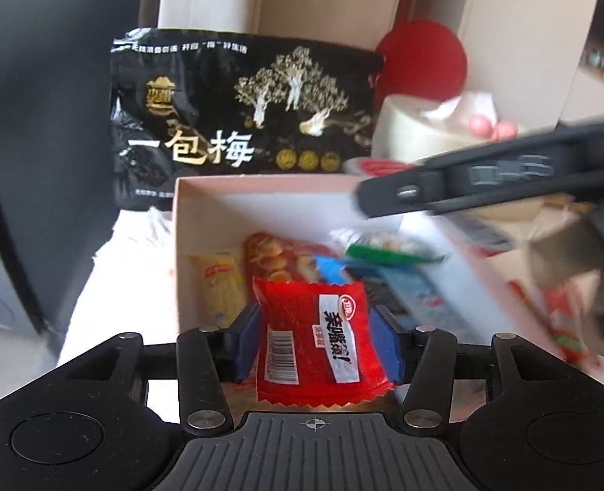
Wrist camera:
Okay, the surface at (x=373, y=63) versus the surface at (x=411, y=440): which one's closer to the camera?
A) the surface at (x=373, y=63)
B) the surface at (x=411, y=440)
B)
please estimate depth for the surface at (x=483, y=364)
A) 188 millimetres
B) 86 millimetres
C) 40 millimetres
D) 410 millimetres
B)
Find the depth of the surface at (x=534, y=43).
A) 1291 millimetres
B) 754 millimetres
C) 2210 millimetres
B)
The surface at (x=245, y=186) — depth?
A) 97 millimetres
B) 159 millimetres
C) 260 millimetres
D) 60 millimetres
C)
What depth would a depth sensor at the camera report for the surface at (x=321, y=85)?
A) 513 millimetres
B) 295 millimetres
B)
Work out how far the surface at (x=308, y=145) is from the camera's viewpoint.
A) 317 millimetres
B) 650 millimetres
A)
